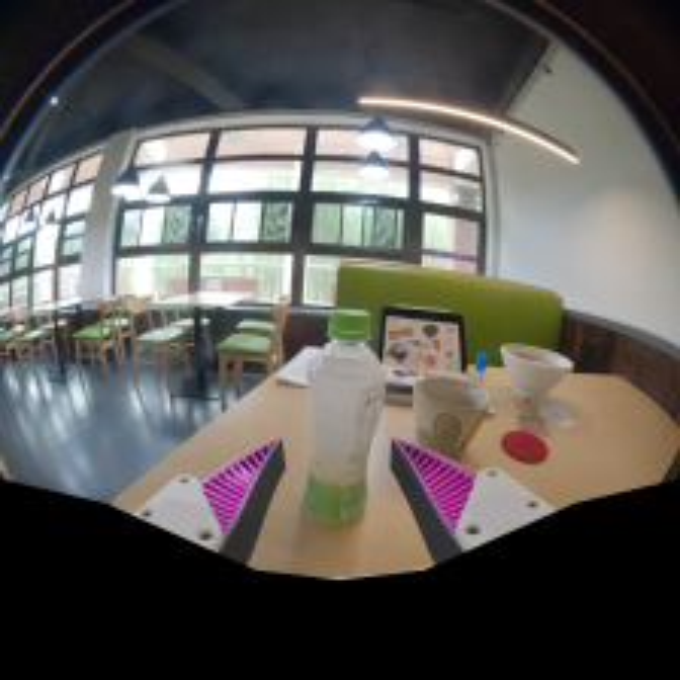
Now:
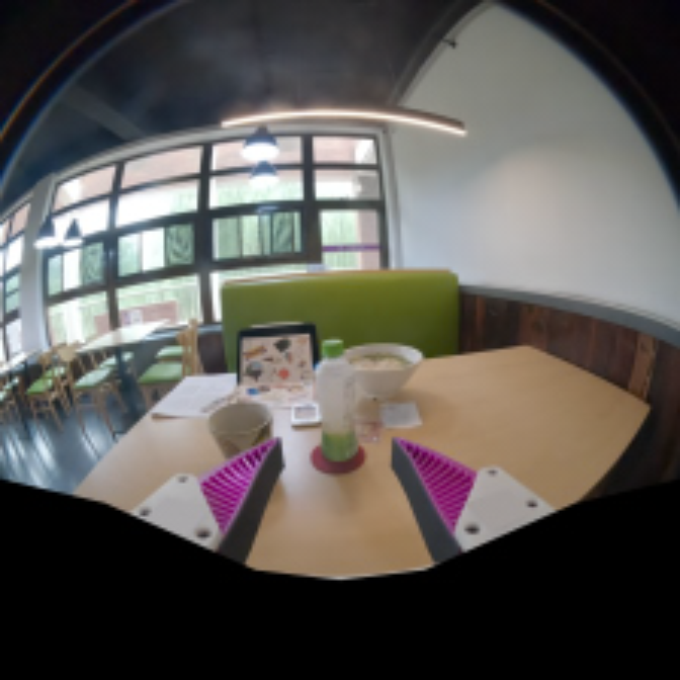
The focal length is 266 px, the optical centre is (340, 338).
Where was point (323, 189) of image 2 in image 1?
[427, 192]
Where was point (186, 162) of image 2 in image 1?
[286, 143]
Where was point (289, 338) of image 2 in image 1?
[438, 325]
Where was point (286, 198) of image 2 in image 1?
[390, 195]
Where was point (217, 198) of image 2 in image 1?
[318, 183]
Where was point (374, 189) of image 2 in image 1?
[475, 201]
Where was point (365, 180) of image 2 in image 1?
[465, 191]
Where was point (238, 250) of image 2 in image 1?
[337, 237]
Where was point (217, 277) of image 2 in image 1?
[310, 261]
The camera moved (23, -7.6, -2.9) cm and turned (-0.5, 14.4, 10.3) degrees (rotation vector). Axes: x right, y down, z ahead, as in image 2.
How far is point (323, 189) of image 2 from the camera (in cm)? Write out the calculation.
Match in image 1: (427, 192)
Lens distortion: too large to triangulate
Depth by eye ≈ 301.0 cm
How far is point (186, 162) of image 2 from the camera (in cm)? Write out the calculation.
Match in image 1: (286, 143)
Lens distortion: too large to triangulate
Depth by eye ≈ 237.6 cm
